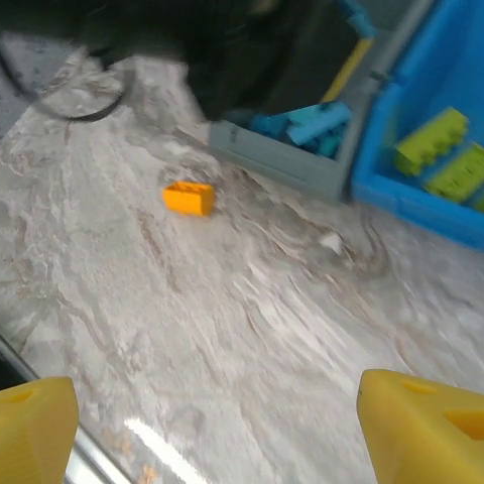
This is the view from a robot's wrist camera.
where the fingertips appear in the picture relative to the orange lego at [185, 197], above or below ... below
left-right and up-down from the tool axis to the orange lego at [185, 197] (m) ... left: 0.029, down: 0.064
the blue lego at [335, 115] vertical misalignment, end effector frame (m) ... up: 0.019
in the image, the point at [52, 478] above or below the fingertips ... below
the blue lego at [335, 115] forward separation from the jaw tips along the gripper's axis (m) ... 0.344
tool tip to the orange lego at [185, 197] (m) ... 0.340
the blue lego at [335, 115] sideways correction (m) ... right: 0.125
